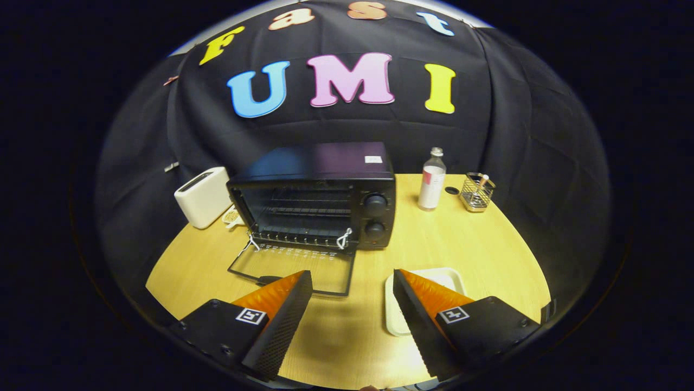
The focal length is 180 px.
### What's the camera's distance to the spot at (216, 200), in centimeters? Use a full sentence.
The spot at (216, 200) lies at roughly 46.8 cm from the camera.

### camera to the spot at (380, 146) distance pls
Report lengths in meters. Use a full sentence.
Seen from the camera, the spot at (380, 146) lies at a depth of 0.400 m.

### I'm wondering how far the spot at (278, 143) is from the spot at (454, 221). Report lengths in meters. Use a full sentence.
A straight line from the spot at (454, 221) to the spot at (278, 143) would be 0.766 m long.

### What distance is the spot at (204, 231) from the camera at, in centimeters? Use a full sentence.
The spot at (204, 231) appears at a camera distance of 43.6 cm.

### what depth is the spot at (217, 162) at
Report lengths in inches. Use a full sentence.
The range from the camera to the spot at (217, 162) is 28.5 in.

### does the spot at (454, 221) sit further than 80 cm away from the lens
no

